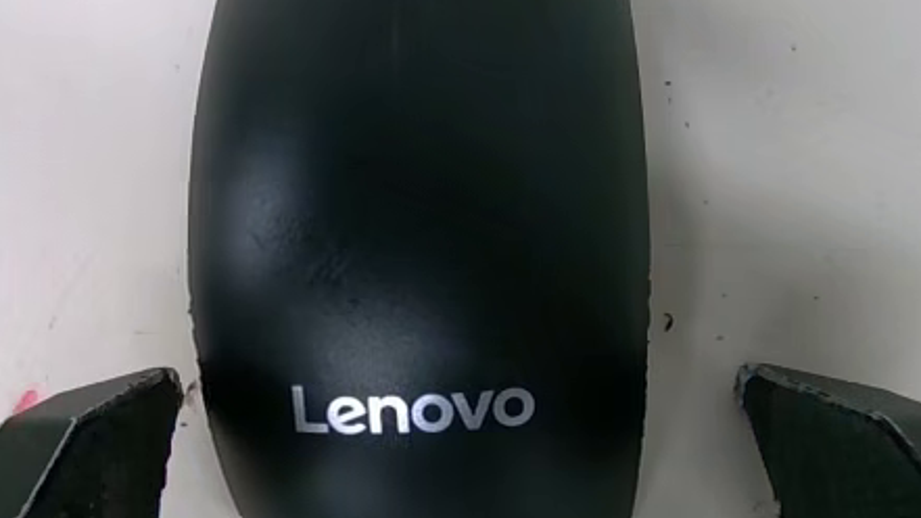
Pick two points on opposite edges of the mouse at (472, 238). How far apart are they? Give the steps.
Physical span: about 5.6 cm
Edge pixels: (189, 238), (648, 238)
Span in the image = 648 - 189 = 459 px
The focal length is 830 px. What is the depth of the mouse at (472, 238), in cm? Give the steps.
Distance = focal length * physical span / span in the image = 830 * 5.6 / 459 = 10.1 cm
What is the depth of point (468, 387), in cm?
8.8
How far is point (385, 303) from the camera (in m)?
0.09
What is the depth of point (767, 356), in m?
0.11
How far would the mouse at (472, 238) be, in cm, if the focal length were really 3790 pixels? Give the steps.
Distance = focal length * physical span / span in the image = 3790 * 5.6 / 459 = 46.2 cm
